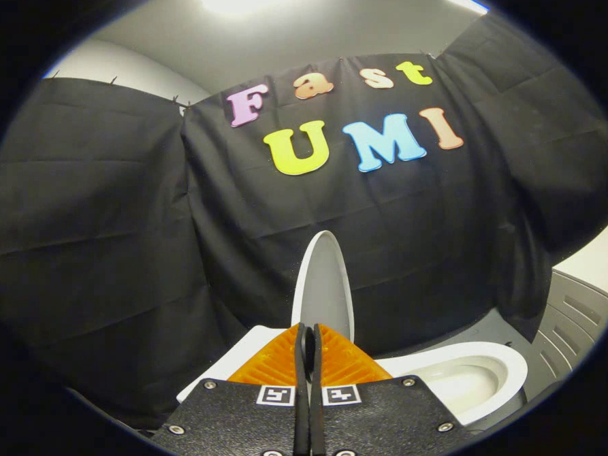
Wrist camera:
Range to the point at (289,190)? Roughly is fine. around 1.07 m
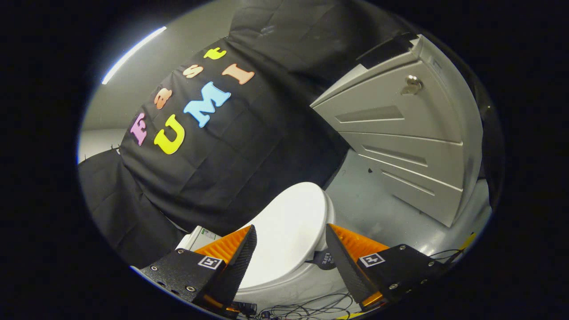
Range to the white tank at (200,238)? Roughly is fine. around 0.44 m
